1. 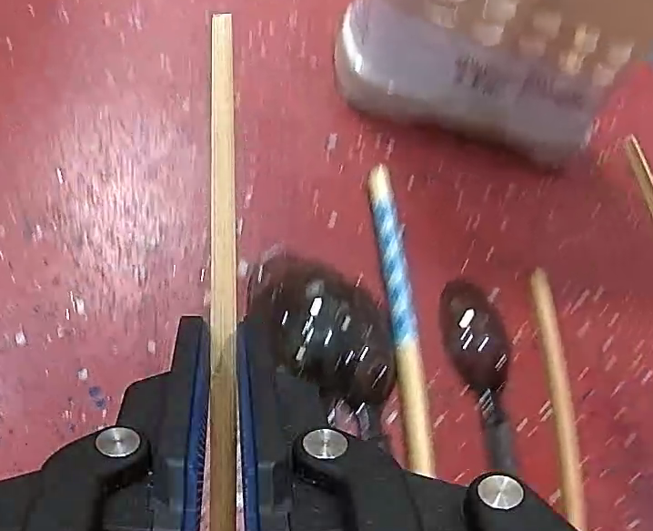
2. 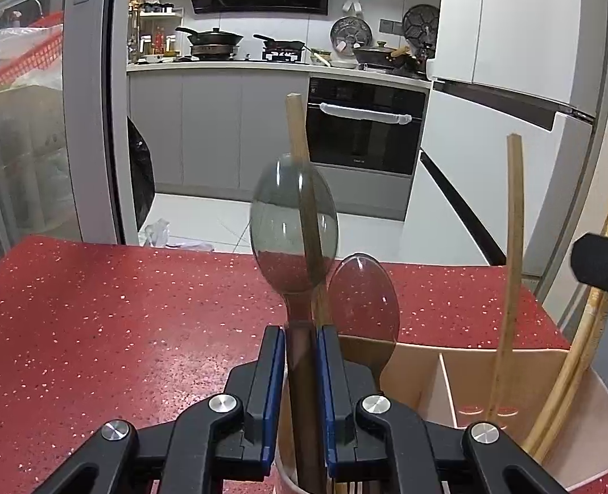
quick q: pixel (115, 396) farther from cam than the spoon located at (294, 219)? Yes
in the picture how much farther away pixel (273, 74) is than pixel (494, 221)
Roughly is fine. ~40 in
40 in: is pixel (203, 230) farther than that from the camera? Yes
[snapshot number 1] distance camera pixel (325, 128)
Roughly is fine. ~11 in
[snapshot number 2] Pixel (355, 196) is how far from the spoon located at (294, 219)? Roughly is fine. ~72 in
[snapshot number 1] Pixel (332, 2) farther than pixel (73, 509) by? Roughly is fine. ~11 in
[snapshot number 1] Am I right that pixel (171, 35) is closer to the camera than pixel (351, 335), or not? No
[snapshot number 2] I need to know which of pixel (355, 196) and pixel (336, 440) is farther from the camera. Pixel (355, 196)
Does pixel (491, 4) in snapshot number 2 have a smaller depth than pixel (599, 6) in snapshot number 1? No
